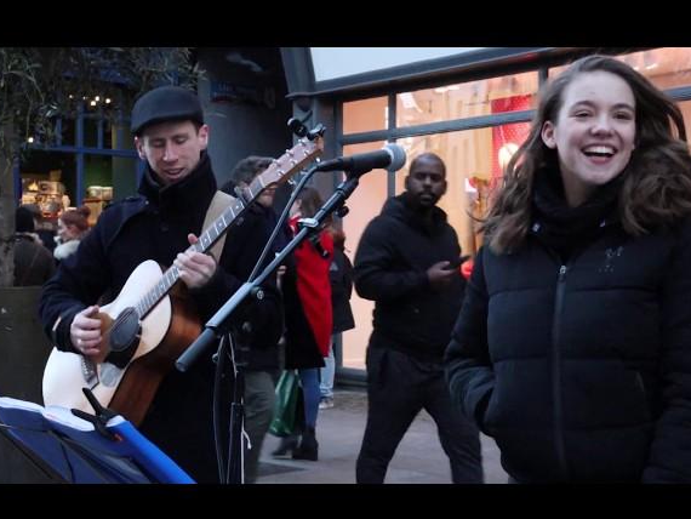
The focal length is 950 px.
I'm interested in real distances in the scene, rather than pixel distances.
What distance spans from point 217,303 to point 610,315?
4.45 feet

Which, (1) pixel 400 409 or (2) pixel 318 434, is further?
(2) pixel 318 434

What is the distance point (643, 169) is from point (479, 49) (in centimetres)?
687

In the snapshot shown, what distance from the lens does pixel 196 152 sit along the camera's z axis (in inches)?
130

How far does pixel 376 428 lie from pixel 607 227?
271 cm

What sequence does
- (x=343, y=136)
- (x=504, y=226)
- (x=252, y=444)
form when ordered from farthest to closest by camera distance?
(x=343, y=136) → (x=252, y=444) → (x=504, y=226)

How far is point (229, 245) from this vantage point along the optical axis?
10.6 feet

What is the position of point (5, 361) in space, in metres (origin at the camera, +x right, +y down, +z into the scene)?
(-1.87, 0.56, 5.18)

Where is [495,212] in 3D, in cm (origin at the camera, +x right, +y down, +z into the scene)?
(42, -13, 265)

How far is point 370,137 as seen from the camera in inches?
411

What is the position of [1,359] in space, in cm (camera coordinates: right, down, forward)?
(-189, 55, 518)

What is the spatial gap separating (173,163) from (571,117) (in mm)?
1440

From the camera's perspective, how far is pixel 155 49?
5.84 m

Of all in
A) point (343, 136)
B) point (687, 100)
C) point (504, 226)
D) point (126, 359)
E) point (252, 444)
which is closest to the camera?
point (504, 226)

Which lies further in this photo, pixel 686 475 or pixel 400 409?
pixel 400 409

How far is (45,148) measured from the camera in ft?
20.0

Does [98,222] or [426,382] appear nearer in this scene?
[98,222]

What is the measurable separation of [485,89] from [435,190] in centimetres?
484

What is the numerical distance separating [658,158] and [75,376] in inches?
85.0

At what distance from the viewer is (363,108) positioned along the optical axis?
34.8 ft

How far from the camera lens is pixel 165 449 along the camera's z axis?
3.15 meters

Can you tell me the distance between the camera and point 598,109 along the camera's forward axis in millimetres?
2358

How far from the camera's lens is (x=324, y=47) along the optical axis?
403 inches
